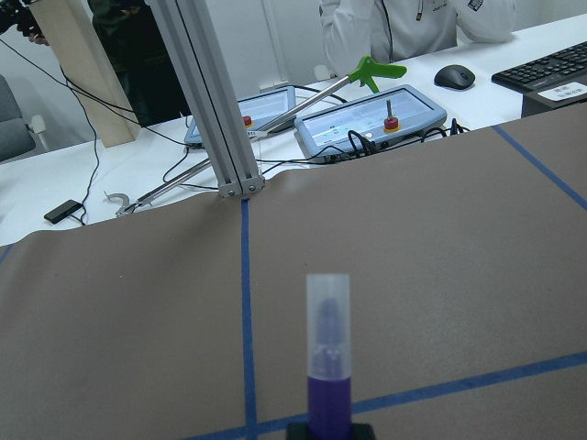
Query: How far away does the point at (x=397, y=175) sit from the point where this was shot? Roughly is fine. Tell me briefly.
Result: The depth of the point at (x=397, y=175) is 24 inches.
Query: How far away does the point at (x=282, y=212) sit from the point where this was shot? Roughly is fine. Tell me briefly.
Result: The depth of the point at (x=282, y=212) is 23 inches.
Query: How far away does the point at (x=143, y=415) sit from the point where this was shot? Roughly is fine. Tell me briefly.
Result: The depth of the point at (x=143, y=415) is 15 inches.
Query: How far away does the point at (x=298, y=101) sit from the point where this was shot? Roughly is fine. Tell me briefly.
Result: The depth of the point at (x=298, y=101) is 47 inches.
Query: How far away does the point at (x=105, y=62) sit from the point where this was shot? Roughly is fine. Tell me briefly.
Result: The depth of the point at (x=105, y=62) is 46 inches.
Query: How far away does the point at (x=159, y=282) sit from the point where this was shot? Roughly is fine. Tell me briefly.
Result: The depth of the point at (x=159, y=282) is 21 inches.
